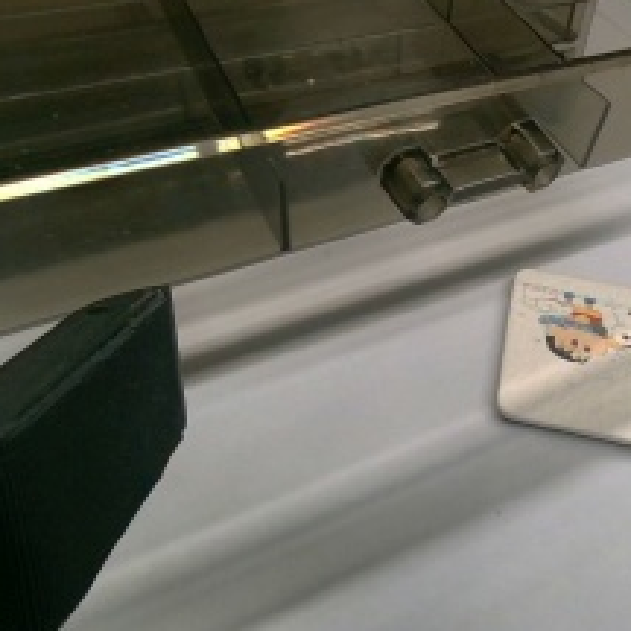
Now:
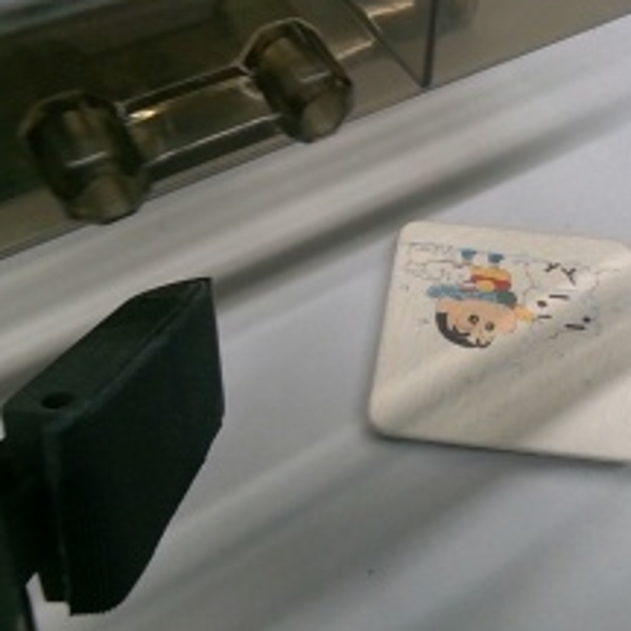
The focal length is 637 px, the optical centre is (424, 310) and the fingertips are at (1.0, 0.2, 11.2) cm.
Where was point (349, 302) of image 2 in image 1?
[477, 321]
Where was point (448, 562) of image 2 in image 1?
[555, 513]
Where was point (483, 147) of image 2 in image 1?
[574, 220]
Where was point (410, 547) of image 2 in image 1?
[528, 498]
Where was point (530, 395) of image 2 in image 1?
[618, 400]
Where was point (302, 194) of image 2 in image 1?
[439, 241]
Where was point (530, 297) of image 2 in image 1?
[617, 331]
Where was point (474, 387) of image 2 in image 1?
[576, 390]
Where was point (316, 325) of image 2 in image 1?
[453, 336]
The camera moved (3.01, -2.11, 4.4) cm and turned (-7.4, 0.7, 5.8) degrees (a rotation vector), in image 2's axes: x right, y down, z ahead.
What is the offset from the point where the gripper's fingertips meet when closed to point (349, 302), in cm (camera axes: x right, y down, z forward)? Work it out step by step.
Same point in image 1: (477, 321)
Lens distortion: small
Without the rotation = (477, 321) rotated by (7.4, -0.7, -5.8) degrees = (466, 234)
Parallax in x = 466 − 349 = 117 px
Pixels from centre = 466 − 424 = 42 px
Depth = (focal length × move right − pixels from centre × move ahead) / parallax = (637 × 3.01 − 42 × 4.4) / 117 = (1917.37 − 184.8) / 117 = 1732.57 / 117 = 14.8 cm
Right of the camera = (x − centre x) × depth / focal length = (349 − 424) × 14.8 / 637 = -1.7 cm
Down from the camera = (y − centre y) × depth / focal length = (302 − 310) × 14.8 / 637 = -0.2 cm
From the fingertips = (right, down, depth) − fingertips = (-1.7, -0.2, 14.8) − (1.0, 0.2, 11.2) = (-2.7, -0.4, 3.6) cm
Would closing now pinch that exact spot? no
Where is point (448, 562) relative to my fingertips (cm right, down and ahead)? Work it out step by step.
Same point in image 1: (555, 513)
Lens distortion: small
Without the rotation = (555, 513) rotated by (7.4, -0.7, -5.8) degrees = (558, 412)
Parallax in y = 412 − 562 = -150 px
Pixels from centre = 412 − 310 = 102 px
Depth = (focal length × move down − pixels from centre × move ahead) / parallax = (637 × (-2.11) − 102 × 4.4) / (-150) = (-1344.07 − 448.8) / (-150) = -1792.87 / (-150) = 12.0 cm
Right of the camera = (x − centre x) × depth / focal length = (448 − 424) × 12.0 / 637 = 0.5 cm
Down from the camera = (y − centre y) × depth / focal length = (562 − 310) × 12.0 / 637 = 4.7 cm
From the fingertips = (right, down, depth) − fingertips = (0.5, 4.7, 12.0) − (1.0, 0.2, 11.2) = (-0.5, 4.5, 0.8) cm
Would closing now pinch that exact spot? no
